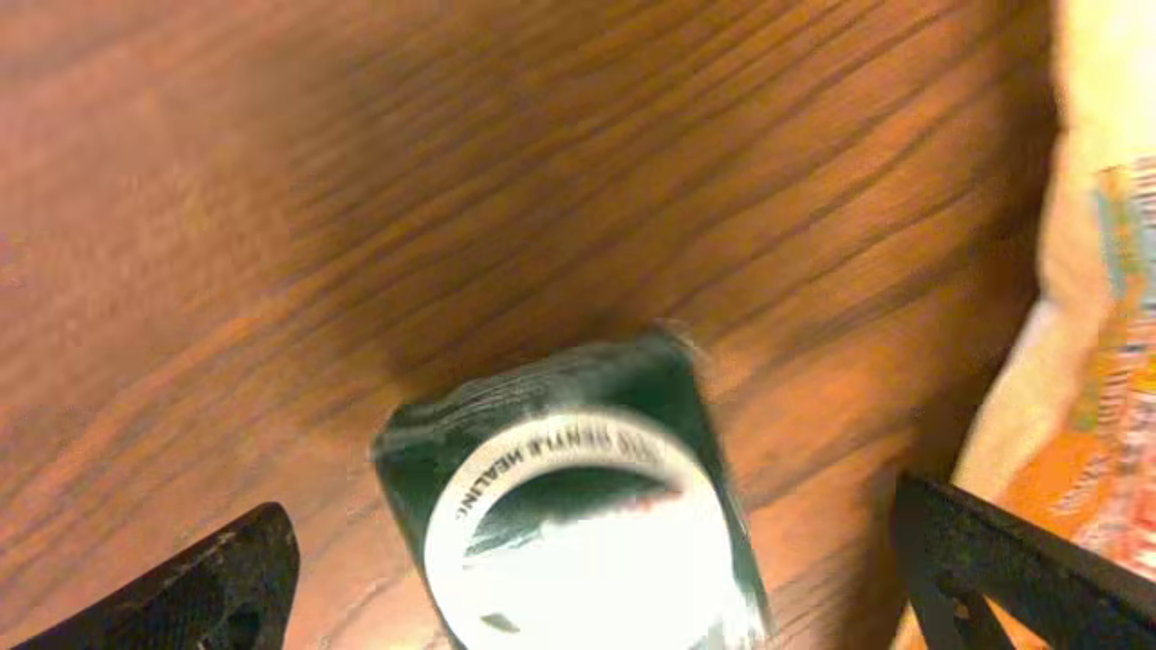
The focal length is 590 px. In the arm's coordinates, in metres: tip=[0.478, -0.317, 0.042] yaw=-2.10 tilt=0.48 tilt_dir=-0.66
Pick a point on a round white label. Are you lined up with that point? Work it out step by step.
Round white label: at (578, 524)
Going straight down, the gripper lands at: (567, 520)
Gap right in the picture ~ 0.002 m
Gap up in the picture ~ -0.001 m
Picture right, in the arm's axes = (cos(yaw), sin(yaw)) = (cos(-2.10), sin(-2.10)) = (-0.505, -0.863)
Picture up, in the arm's axes = (-sin(yaw), cos(yaw)) = (0.863, -0.505)
Move = gap right * picture right + gap up * picture up = 0.002 * (-0.505, -0.863) + (-0.001) * (0.863, -0.505) = (-0.002, -0.001) m
Target = tip + move = (0.478, -0.317) + (-0.002, -0.001) = (0.476, -0.318) m
Distance to move = sqrt((-0.002)**2 + (-0.001)**2) = 0.002 m
Lined up (within 0.02 m)? 0.002 < 0.02, so yes
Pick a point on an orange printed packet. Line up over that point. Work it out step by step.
Orange printed packet: at (1093, 362)
Going straight down, the gripper lands at: (567, 520)
Gap right in the picture ~ 0.121 m
Gap up in the picture ~ 0.029 m
Picture right, in the arm's axes = (cos(yaw), sin(yaw)) = (cos(-2.10), sin(-2.10)) = (-0.505, -0.863)
Picture up, in the arm's axes = (-sin(yaw), cos(yaw)) = (0.863, -0.505)
Move = gap right * picture right + gap up * picture up = 0.121 * (-0.505, -0.863) + 0.029 * (0.863, -0.505) = (-0.036, -0.119) m
Target = tip + move = (0.478, -0.317) + (-0.036, -0.119) = (0.442, -0.436) m
Distance to move = sqrt((-0.036)**2 + (-0.119)**2) = 0.124 m
Lined up already (within 0.02 m)? 0.124 >= 0.02, so no
